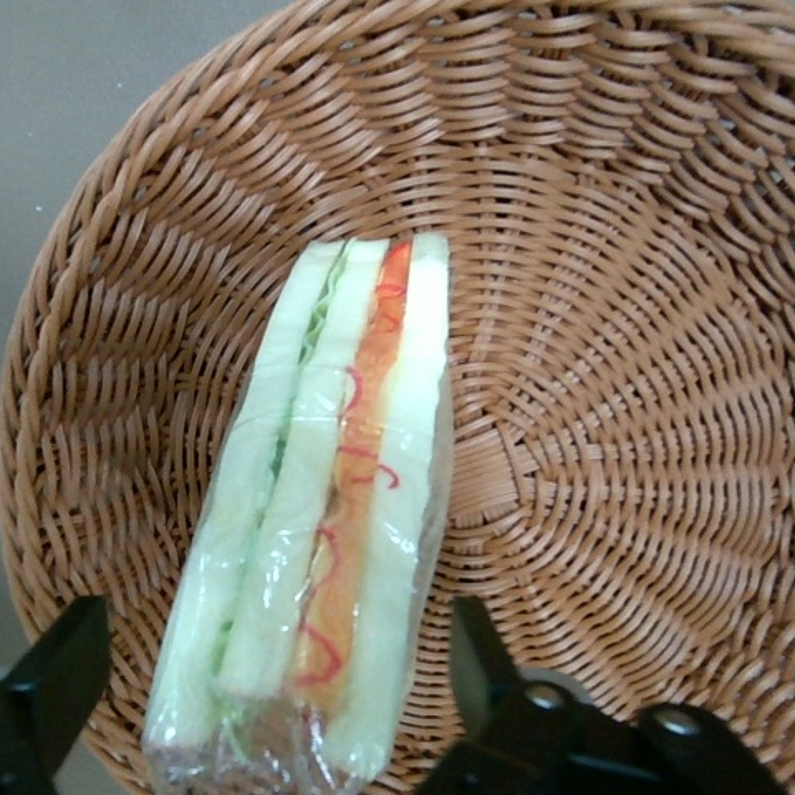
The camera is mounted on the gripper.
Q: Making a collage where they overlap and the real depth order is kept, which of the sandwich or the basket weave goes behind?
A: The basket weave
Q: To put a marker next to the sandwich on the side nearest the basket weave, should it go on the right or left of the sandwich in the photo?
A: Right
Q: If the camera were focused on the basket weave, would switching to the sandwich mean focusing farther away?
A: No
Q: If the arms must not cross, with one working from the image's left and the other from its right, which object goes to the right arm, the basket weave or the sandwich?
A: The basket weave
